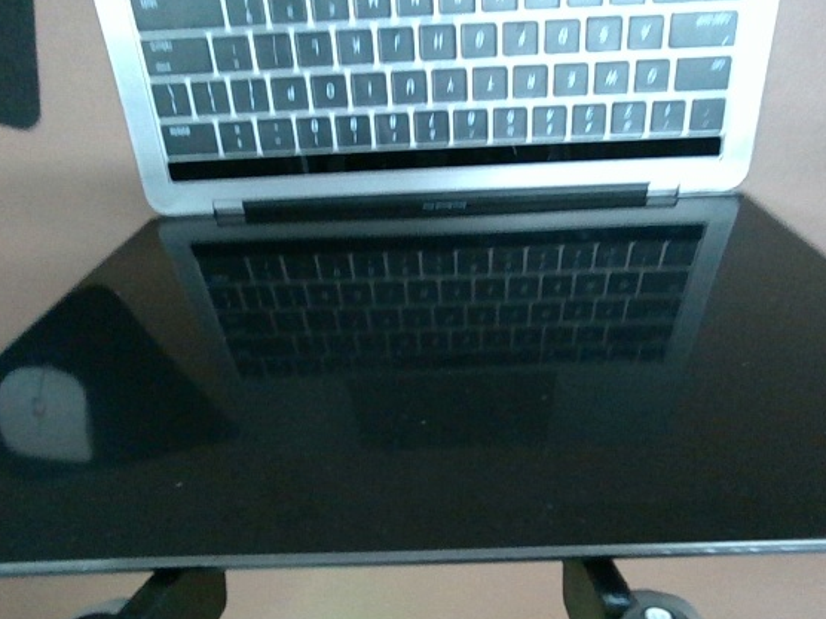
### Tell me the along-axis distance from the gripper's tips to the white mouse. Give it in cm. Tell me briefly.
Around 1.1cm to go.

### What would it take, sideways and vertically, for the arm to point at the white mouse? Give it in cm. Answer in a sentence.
Adjust 10.7cm to the left and 3.7cm up.

